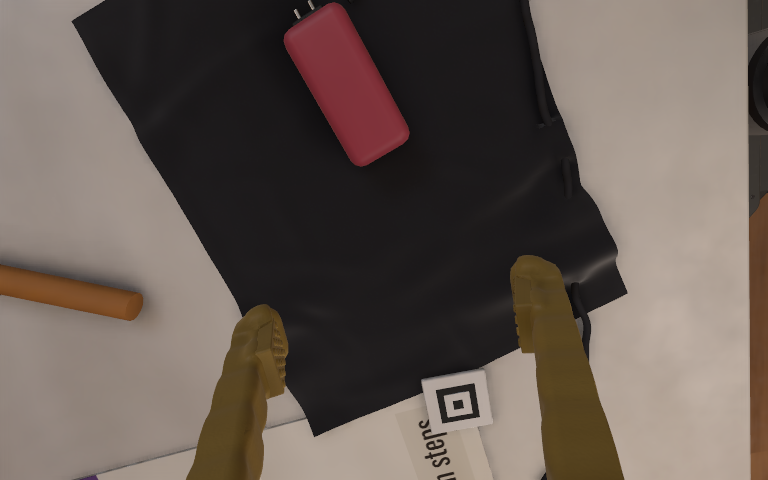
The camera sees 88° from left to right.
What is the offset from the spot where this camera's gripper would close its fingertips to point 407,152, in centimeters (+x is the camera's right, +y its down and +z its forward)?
(1.6, -10.9, 19.3)

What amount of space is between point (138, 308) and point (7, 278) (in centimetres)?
11.7

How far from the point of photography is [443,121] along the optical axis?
1.170 ft

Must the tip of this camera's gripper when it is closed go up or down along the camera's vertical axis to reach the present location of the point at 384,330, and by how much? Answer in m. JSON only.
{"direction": "down", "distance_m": 0.063}

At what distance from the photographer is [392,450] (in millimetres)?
434

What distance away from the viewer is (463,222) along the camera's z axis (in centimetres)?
37.5

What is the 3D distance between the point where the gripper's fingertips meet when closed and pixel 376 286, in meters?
0.224

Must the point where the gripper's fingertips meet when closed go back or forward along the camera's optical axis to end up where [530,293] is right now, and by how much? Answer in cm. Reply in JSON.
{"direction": "back", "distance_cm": 3.7}

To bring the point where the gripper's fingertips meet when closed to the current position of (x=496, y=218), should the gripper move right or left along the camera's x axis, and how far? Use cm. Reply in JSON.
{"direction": "right", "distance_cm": 10.1}

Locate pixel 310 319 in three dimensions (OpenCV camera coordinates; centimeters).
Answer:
(-7.5, 8.1, 40.3)

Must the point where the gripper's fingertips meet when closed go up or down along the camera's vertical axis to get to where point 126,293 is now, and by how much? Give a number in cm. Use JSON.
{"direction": "down", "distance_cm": 2.3}

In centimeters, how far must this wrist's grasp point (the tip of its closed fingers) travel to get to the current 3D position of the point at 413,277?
22.0

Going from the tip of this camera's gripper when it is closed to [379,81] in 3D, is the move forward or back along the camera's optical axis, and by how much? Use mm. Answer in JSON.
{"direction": "forward", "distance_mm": 140}

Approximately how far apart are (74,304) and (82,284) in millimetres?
20

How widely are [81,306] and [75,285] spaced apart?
2.2cm

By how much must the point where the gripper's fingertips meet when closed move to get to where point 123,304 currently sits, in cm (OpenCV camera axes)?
(-25.4, 3.3, 20.8)

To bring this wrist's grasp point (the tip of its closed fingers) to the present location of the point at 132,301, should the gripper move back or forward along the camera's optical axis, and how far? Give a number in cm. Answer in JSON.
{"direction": "forward", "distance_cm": 21.6}

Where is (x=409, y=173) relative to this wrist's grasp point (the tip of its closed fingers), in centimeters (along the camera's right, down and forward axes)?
(1.9, -9.0, 19.7)

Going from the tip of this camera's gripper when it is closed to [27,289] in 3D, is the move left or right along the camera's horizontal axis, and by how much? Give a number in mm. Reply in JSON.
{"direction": "left", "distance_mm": 343}

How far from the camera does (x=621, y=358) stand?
40.5 cm
